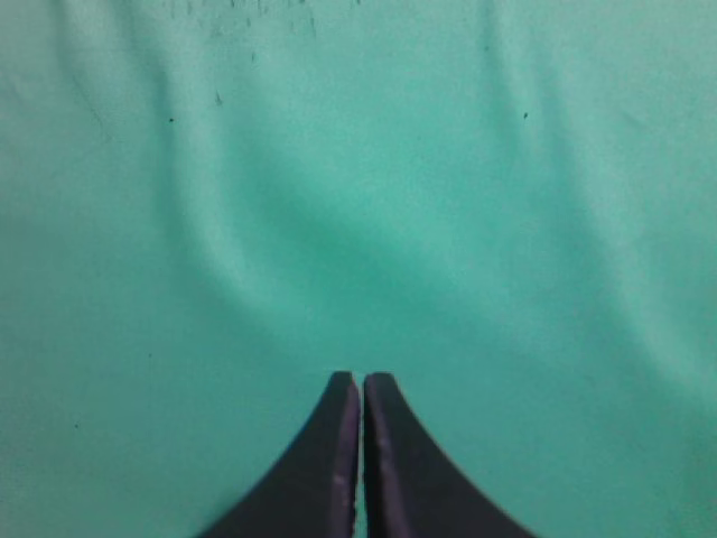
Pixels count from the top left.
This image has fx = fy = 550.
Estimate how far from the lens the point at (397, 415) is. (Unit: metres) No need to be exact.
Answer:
That's 0.09m.
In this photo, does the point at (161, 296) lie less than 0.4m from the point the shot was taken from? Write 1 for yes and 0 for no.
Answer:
1
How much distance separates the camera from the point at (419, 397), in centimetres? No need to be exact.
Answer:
I'd estimate 21cm.
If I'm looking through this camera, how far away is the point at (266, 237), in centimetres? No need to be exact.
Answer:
I'd estimate 22cm.
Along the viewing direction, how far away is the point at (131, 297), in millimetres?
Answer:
Somewhere near 220mm.
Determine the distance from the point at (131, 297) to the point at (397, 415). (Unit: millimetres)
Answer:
I'd say 159mm.
